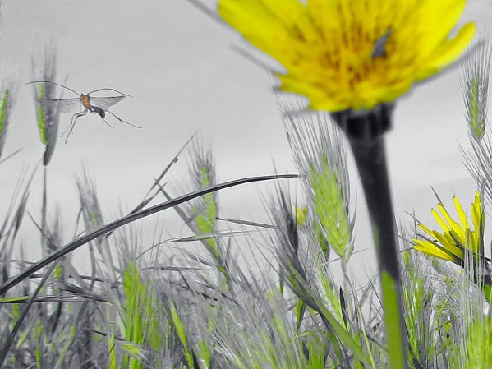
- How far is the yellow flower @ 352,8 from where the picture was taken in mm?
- 170 millimetres
